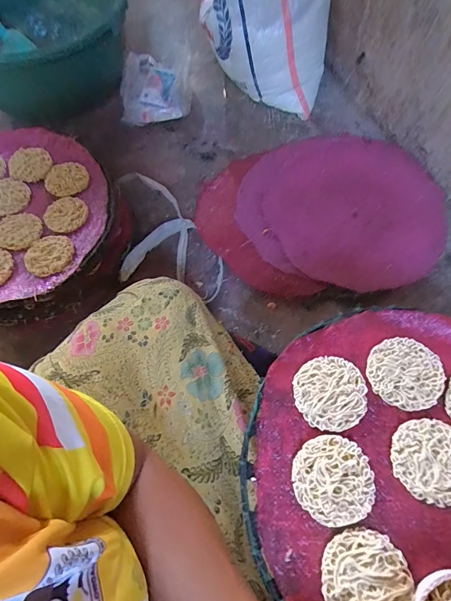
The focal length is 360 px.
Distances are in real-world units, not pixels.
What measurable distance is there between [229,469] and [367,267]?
457 millimetres

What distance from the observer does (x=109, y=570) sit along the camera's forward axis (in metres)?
0.23

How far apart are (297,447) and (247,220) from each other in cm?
46.8

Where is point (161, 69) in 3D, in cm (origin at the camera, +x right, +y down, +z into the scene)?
(-16.1, -57.8, 88.8)

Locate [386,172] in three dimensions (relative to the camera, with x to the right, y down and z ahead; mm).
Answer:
(341, -272, 752)

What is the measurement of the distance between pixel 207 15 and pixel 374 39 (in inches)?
13.71

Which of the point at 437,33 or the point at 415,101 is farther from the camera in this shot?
the point at 415,101

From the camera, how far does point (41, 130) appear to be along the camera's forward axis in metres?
0.68

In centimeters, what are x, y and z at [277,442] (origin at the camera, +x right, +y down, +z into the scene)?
(5.3, 14.5, 36.1)

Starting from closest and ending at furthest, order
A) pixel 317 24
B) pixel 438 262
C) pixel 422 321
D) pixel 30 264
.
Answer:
pixel 422 321 → pixel 30 264 → pixel 438 262 → pixel 317 24

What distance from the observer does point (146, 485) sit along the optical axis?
316 mm

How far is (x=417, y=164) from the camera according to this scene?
743 millimetres

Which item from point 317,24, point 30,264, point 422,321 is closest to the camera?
point 422,321

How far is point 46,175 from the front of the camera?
639mm

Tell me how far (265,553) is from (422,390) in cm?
22.2

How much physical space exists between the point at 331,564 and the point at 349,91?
0.93 meters

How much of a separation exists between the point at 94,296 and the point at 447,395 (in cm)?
56.0

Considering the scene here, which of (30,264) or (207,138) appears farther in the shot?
(207,138)

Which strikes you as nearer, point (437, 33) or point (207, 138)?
point (437, 33)

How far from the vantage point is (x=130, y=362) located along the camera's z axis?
448 millimetres

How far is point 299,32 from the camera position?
2.414 feet

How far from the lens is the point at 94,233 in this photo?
595 millimetres

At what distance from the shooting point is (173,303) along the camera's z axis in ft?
1.66
